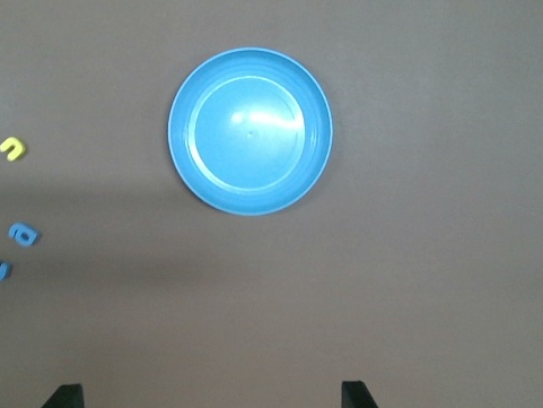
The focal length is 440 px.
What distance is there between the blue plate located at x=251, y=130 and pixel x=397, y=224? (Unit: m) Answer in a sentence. I get 0.227 m.
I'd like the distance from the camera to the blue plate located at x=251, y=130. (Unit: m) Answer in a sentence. That's 0.549 m.
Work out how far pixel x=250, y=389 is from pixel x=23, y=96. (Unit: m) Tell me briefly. Looks like 0.485 m.
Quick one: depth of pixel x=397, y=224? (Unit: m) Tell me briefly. Depth: 0.584 m.
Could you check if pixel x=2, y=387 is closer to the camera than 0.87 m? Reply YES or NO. YES.
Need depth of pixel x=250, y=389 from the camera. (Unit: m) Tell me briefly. 0.597 m.
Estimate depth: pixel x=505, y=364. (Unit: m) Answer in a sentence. The camera is 0.623 m from pixel x=505, y=364.
